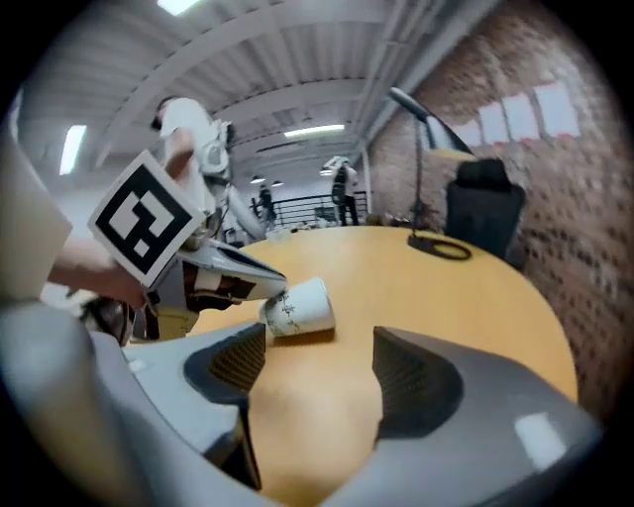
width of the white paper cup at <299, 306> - 6.0 centimeters
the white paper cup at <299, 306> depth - 16.9 centimeters
